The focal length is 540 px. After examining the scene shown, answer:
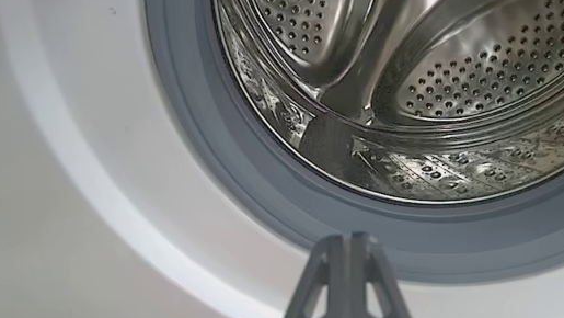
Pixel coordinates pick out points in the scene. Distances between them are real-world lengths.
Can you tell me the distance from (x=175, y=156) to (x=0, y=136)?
111 millimetres

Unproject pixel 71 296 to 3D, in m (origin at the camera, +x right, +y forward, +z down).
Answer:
(-0.169, 0.452, 0.112)

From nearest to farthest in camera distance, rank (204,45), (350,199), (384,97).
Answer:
(204,45) < (350,199) < (384,97)

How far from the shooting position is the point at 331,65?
737 millimetres

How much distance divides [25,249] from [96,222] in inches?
3.03

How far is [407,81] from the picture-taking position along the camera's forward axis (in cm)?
72.5

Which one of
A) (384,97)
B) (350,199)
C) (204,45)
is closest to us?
(204,45)

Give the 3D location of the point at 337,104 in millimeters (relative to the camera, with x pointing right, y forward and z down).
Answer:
(78, 761, -75)

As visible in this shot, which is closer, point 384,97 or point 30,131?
point 30,131

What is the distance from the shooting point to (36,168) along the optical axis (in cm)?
38.7

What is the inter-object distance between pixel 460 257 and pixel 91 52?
274 mm

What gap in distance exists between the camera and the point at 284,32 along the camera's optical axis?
737mm

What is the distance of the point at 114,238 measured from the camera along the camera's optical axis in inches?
15.87

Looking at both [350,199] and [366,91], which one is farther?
[366,91]

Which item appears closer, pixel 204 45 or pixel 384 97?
pixel 204 45

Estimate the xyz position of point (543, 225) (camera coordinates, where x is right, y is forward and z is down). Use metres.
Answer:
(0.181, 0.353, 0.045)

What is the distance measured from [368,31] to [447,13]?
0.100 meters

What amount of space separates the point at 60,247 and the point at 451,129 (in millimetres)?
518

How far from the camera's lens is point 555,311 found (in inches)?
14.56

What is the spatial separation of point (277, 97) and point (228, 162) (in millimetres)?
371

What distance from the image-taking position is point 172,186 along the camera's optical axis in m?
0.395

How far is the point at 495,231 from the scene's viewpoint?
37.7cm

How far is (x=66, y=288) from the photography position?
44.7 centimetres
